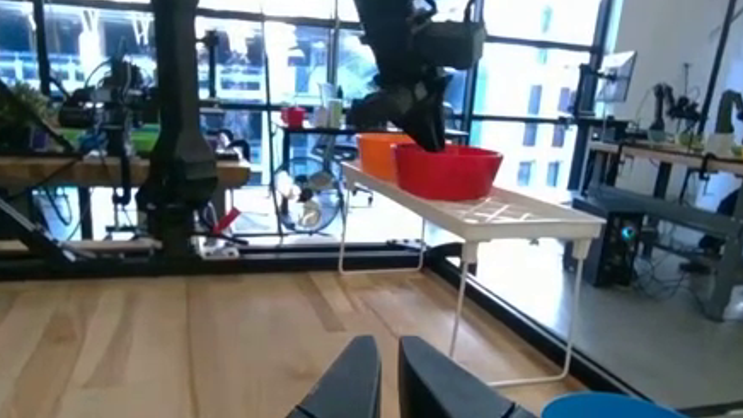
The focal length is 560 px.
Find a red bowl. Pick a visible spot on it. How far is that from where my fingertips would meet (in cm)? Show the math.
Where the fingertips would meet: pixel (401, 367), depth ≈ 10.9 cm
Red bowl: pixel (449, 174), depth ≈ 54.4 cm
Forward = object depth − fingertip depth = 54.4 − 10.9 = 43.5 cm
Right of the fingertips ≈ 8.9 cm
Down from the fingertips ≈ -11.4 cm
Total distance = √(forward² + right² + down²) = √(43.5² + 8.9² + (-11.4)²) = 45.8 cm
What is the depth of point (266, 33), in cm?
361.7
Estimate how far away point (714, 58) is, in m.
3.881
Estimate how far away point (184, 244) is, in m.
0.743
